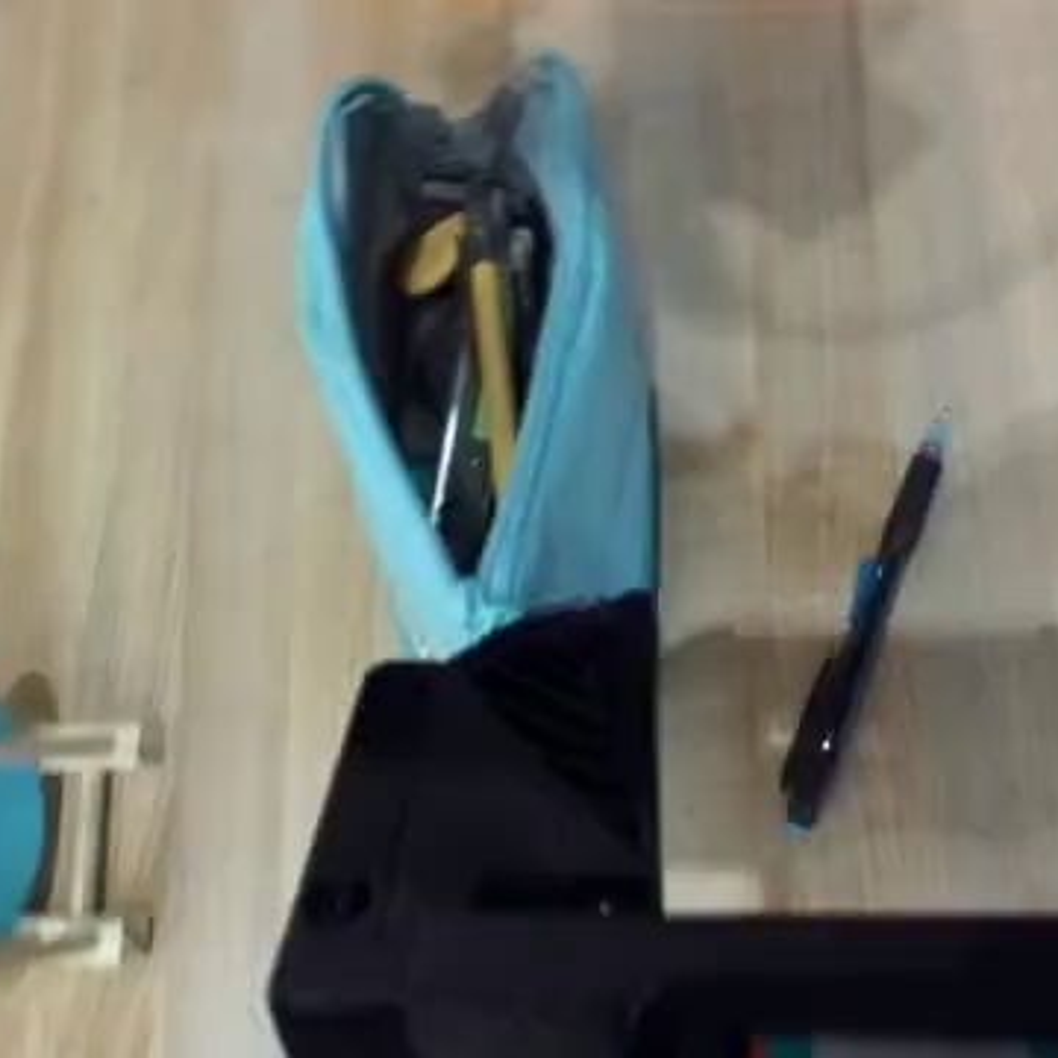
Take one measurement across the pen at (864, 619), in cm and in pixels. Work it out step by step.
True span ≈ 14.3 cm
Edges: (789, 823), (938, 420)
Span in pixels = √((938 − 789)² + (823 − 420)²) = 430 px
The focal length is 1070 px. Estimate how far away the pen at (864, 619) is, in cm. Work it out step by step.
Depth = focal length × true span / span in pixels = 1070 × 14.3 / 430 = 35.6 cm
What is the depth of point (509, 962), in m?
0.12
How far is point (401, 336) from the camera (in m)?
0.39
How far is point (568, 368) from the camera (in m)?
0.30
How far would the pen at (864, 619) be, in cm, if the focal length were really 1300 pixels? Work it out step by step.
Depth = focal length × true span / span in pixels = 1300 × 14.3 / 430 = 43.2 cm
